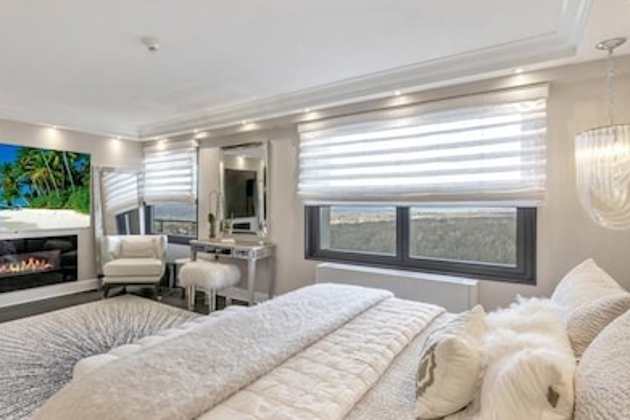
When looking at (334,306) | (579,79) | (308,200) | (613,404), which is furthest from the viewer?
(308,200)

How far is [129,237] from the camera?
5.15m

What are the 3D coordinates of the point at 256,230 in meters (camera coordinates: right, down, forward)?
(-0.83, 0.28, 4.90)

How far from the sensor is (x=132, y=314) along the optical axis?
4.05 metres

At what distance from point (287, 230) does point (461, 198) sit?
199cm

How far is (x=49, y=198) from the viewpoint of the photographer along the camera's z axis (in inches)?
181

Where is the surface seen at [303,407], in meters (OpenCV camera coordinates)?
(-0.06, 0.66, 1.27)

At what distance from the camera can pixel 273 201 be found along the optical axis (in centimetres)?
478

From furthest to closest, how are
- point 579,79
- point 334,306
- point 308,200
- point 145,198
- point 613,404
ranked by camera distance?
point 145,198
point 308,200
point 579,79
point 334,306
point 613,404

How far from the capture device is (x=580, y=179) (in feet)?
8.88

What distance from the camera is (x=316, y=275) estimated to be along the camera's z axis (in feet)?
14.0

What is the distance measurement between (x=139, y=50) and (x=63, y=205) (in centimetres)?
319

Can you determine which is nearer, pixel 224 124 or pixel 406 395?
pixel 406 395

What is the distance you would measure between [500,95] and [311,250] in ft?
7.98

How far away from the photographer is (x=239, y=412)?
1.21 m

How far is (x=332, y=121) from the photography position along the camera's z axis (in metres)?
4.25

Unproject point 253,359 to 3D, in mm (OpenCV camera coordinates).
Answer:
(-269, 615, 1516)

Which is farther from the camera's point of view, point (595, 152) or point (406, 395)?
point (595, 152)

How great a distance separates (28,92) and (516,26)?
185 inches

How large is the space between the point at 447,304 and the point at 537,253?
84cm

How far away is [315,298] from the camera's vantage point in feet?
7.92

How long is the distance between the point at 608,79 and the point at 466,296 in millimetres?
1983

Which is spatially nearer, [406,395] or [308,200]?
[406,395]
